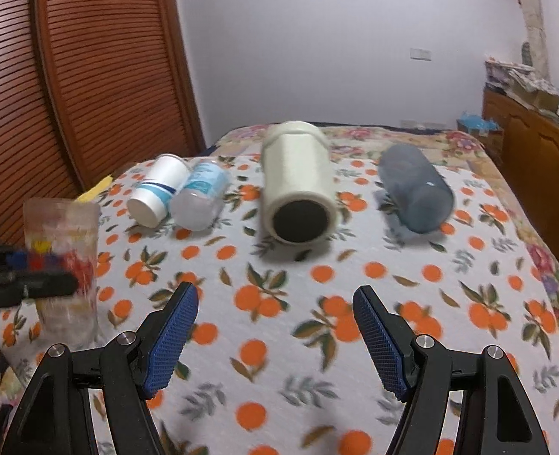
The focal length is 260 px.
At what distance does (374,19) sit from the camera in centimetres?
141.5

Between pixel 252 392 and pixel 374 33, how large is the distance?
2183 millimetres

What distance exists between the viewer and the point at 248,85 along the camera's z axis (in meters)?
2.000

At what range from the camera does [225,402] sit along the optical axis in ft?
0.488

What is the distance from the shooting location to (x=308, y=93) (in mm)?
1935

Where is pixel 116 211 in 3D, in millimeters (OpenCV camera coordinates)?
(-261, -24, 365)

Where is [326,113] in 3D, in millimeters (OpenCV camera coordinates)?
(395, -939, 2014)

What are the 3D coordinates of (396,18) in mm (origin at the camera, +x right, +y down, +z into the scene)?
(891, -1544, 1353)

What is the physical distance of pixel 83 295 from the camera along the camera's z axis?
13.8 cm

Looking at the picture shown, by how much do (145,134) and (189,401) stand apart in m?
1.118

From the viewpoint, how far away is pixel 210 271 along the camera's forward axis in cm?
25.0

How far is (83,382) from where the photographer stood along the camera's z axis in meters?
0.056

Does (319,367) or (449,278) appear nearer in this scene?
(319,367)

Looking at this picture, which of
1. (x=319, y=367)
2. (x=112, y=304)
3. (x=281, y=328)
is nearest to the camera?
(x=319, y=367)

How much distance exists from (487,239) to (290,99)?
208.2 centimetres

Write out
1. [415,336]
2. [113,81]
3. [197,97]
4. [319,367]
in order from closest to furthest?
[415,336] → [319,367] → [113,81] → [197,97]

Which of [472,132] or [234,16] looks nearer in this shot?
[472,132]

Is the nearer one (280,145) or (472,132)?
(280,145)

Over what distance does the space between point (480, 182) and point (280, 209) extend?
331mm

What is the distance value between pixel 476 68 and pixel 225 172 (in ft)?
7.542

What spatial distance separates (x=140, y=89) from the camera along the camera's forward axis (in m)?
0.908

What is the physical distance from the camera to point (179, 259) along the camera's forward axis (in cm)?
26.7

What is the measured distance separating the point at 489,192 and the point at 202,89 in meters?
2.395
